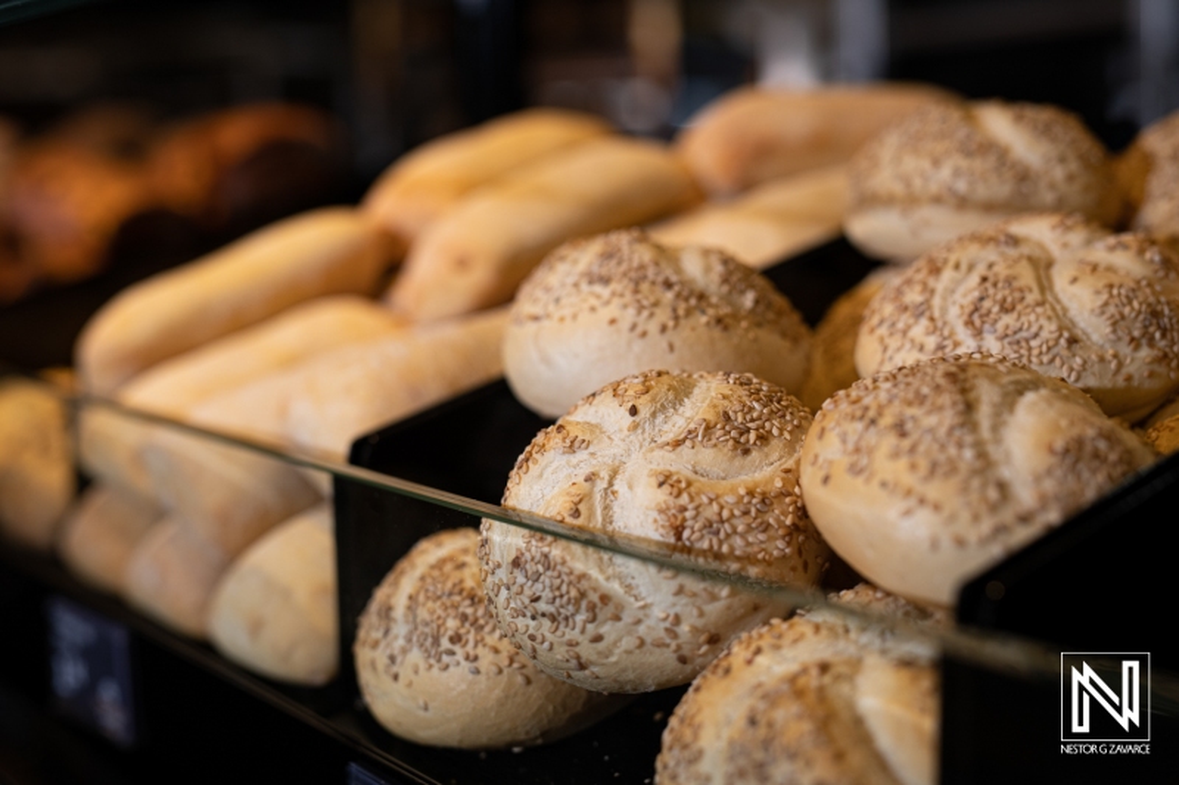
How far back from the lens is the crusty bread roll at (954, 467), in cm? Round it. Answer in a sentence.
The estimated depth of the crusty bread roll at (954, 467) from the camera is 49 centimetres.
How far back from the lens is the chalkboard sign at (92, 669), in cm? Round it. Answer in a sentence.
The estimated depth of the chalkboard sign at (92, 669) from the camera is 79 centimetres.
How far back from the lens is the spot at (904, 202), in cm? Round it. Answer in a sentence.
The estimated depth of the spot at (904, 202) from the camera is 70 centimetres.
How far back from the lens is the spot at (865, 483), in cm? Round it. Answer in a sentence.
The estimated depth of the spot at (865, 483) from the camera is 50 centimetres.
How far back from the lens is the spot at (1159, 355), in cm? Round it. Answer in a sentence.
The estimated depth of the spot at (1159, 355) from the camera is 56 centimetres.
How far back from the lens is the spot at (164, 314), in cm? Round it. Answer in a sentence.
The estimated depth of the spot at (164, 314) from the camera is 94 centimetres.
